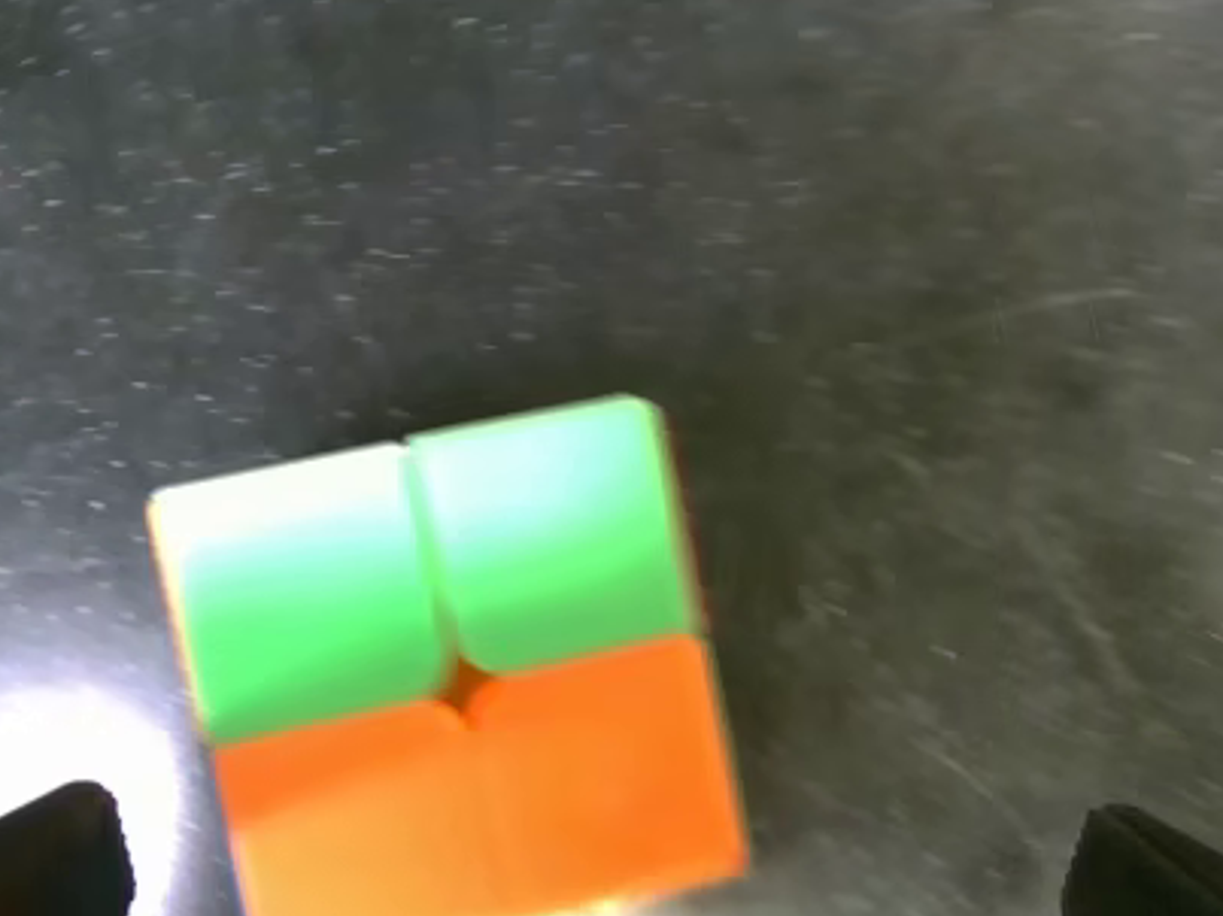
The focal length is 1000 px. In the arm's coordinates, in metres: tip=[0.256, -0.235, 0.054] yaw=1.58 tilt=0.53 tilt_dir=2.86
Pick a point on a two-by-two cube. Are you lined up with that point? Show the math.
Two-by-two cube: pixel (456, 683)
Where the gripper would land: (600, 813)
Offset right in the image: about -0.015 m
Offset up in the image: about 0.013 m
Image right, in the arm's axes = (cos(yaw), sin(yaw)) = (cos(1.58), sin(1.58)) = (-0.009, 1.000)
Image up, in the arm's axes = (-sin(yaw), cos(yaw)) = (-1.000, -0.009)
Move = offset right * image right + offset up * image up = -0.015 * (-0.009, 1.000) + 0.013 * (-1.000, -0.009) = (-0.013, -0.015) m
New position = tip + move = (0.256, -0.235) + (-0.013, -0.015) = (0.243, -0.250) m
Distance to move = sqrt((-0.013)^2 + (-0.015)^2) = 0.01985 m
Lined up (within 0.02 m)? 0.01985 < 0.02, so yes
